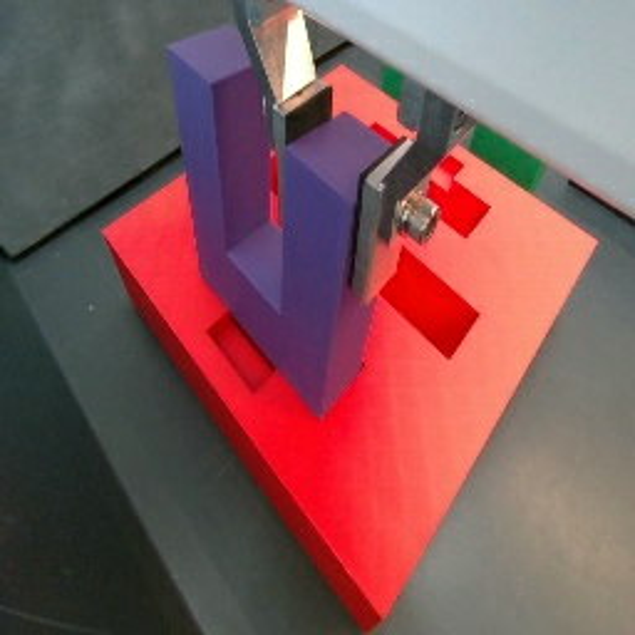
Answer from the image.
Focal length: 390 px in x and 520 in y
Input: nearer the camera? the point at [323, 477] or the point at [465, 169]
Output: point at [323, 477]
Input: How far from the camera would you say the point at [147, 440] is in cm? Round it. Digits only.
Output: 24
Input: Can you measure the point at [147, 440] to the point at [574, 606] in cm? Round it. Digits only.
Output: 25
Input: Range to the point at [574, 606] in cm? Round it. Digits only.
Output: 20
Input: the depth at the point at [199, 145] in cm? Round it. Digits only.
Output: 17
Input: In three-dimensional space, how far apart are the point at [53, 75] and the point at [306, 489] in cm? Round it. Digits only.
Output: 32
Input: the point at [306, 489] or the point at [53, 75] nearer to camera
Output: point at [306, 489]
